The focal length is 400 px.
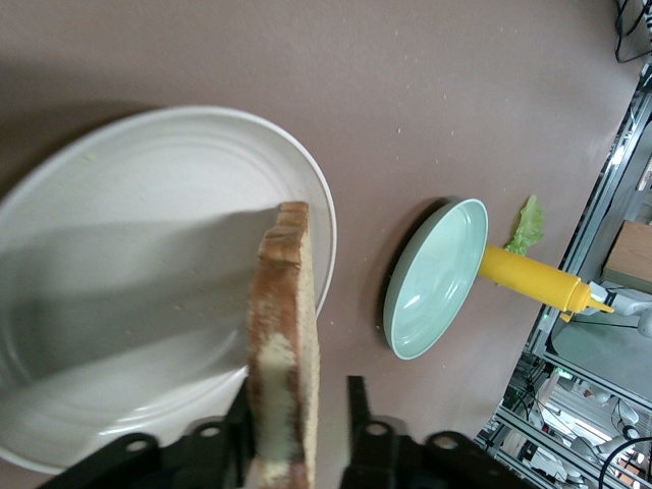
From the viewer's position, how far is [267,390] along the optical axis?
5.05 inches

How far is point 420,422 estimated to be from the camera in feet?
2.39

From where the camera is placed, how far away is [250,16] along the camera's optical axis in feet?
0.66

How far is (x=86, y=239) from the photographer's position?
174mm

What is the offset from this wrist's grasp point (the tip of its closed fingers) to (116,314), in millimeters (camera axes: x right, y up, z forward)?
(-98, 29, 35)

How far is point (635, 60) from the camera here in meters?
0.95

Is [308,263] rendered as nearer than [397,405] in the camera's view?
Yes

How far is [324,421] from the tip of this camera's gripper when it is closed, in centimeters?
29.7

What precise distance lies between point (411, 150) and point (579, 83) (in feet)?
1.69

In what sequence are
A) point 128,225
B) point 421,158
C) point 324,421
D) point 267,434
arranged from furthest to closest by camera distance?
point 324,421
point 421,158
point 128,225
point 267,434

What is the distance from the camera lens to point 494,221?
60.7 centimetres

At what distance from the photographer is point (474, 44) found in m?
0.37

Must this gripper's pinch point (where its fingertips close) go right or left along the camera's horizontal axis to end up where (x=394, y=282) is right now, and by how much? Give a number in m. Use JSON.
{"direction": "right", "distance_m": 0.077}

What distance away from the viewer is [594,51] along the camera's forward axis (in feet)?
2.20

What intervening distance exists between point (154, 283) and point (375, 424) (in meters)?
0.14

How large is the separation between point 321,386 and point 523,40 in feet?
1.45

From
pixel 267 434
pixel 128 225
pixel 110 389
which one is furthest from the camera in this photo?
pixel 110 389

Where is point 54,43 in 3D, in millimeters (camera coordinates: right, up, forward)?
(-105, 78, 149)

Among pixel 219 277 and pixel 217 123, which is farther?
pixel 219 277

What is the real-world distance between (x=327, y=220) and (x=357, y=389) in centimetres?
14.9

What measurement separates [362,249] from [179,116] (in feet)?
0.71

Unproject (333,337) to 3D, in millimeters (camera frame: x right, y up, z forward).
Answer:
(4, -85, 380)

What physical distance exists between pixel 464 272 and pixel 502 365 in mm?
816

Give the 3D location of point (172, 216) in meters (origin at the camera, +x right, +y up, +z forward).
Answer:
(-0.081, 0.017, 0.203)

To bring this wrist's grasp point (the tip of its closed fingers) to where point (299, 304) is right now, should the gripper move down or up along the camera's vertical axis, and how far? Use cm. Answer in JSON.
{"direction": "up", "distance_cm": 4.4}

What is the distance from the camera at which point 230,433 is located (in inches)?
4.67

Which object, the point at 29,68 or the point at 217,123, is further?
the point at 217,123
